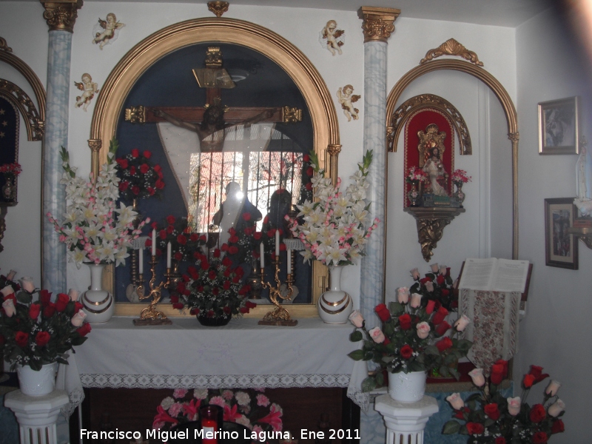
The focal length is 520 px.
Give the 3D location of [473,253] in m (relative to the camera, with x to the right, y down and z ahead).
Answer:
(1.84, 0.33, 5.41)

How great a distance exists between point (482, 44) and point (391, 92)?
3.55ft

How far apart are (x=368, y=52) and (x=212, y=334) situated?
112 inches

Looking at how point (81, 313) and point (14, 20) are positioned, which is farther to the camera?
point (14, 20)

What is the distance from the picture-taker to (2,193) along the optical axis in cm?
484

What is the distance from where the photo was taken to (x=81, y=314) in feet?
12.1

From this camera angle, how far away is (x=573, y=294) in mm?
4227

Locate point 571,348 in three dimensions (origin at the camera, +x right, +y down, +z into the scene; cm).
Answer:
(224, 103, 423)

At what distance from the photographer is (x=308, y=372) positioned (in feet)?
13.7

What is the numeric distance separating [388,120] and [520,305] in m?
2.07

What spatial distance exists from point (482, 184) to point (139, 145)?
3475 mm

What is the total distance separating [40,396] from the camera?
3672mm

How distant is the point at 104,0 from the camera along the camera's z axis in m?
4.70

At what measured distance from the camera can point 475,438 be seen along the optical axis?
3.10m

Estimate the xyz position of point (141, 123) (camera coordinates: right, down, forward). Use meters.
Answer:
(-1.46, -0.93, 4.91)

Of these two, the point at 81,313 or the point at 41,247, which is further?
the point at 41,247

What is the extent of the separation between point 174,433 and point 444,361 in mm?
1943

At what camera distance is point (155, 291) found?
4320 millimetres

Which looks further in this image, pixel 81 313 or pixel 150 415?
pixel 150 415

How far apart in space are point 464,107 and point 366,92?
126 centimetres

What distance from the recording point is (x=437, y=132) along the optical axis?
529 cm
